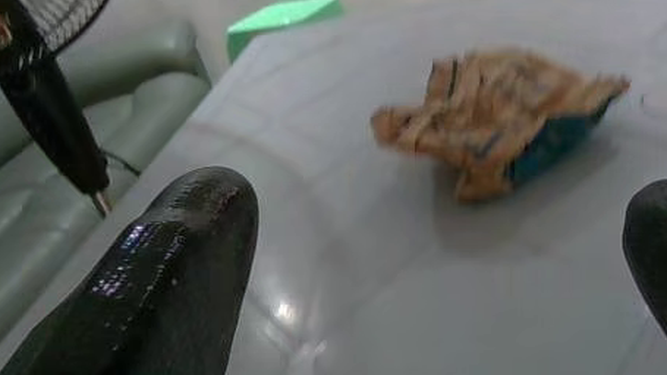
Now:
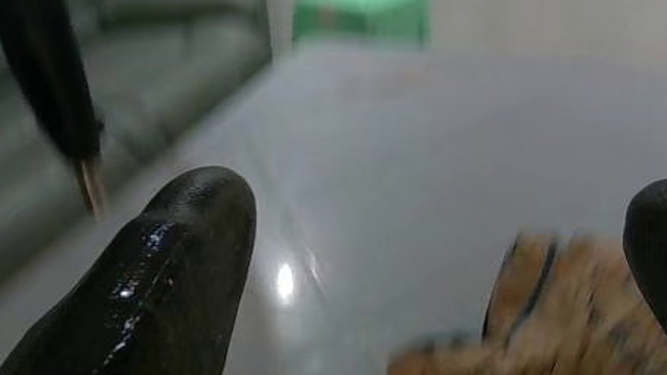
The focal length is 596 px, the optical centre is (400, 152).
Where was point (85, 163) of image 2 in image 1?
[99, 191]
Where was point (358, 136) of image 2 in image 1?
[317, 78]
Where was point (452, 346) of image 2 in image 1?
[404, 106]
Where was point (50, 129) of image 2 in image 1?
[68, 167]
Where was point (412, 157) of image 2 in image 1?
[360, 77]
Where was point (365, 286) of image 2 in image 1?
[350, 139]
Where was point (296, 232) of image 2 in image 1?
[294, 132]
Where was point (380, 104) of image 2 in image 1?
[326, 58]
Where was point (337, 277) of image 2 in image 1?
[330, 142]
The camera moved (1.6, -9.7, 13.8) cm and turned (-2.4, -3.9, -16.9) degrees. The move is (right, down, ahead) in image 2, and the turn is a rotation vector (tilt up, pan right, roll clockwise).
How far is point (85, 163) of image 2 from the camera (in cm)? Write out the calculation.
Match in image 1: (99, 191)
Lens distortion: small
Without the rotation = (99, 191) rotated by (2.4, 3.9, 16.9) degrees = (153, 85)
Shift in y = 85 - 163 = -78 px
Pixels from centre = 85 - 152 = -67 px
Depth = (focal length * move down - pixels from centre * move ahead) / shift = (596 * (-9.7) - (-67) * 13.8) / (-78) = (-5781.2 - (-924.6)) / (-78) = -4856.6 / (-78) = 62.3 cm
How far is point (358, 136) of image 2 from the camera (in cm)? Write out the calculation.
Match in image 1: (317, 78)
Lens distortion: small
Without the rotation = (317, 78) rotated by (2.4, 3.9, 16.9) degrees = (386, 38)
Shift in y = 38 - 136 = -98 px
Pixels from centre = 38 - 152 = -114 px
Depth = (focal length * move down - pixels from centre * move ahead) / shift = (596 * (-9.7) - (-114) * 13.8) / (-98) = (-5781.2 - (-1573.2)) / (-98) = -4208 / (-98) = 42.9 cm
